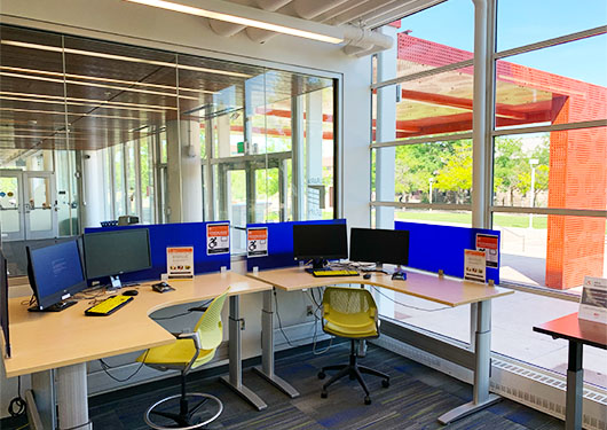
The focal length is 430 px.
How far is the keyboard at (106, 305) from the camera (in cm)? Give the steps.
Opposite edges: (87, 316), (131, 296)
Actual span ~ 30.5 cm
Span in pixels = sqrt((131 - 87)**2 + (316 - 296)**2) = 48 px
Depth = focal length * actual span / span in pixels = 430 * 30.5 / 48 = 273.2 cm
